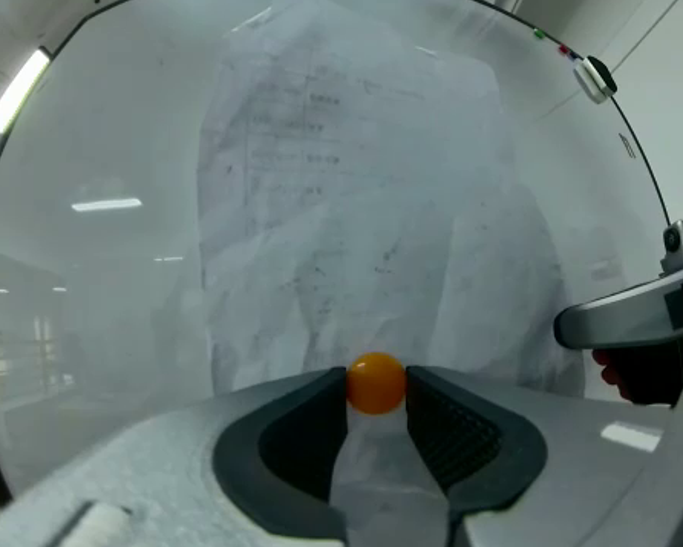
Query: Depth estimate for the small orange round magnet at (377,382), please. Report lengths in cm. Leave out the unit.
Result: 11.0
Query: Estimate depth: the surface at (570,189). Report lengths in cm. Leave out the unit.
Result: 16.1
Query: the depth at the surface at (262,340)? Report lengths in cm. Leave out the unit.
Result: 11.5
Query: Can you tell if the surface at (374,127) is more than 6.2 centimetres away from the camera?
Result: Yes
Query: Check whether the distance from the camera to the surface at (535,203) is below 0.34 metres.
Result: Yes
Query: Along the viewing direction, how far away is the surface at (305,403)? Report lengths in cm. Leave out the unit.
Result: 8.0
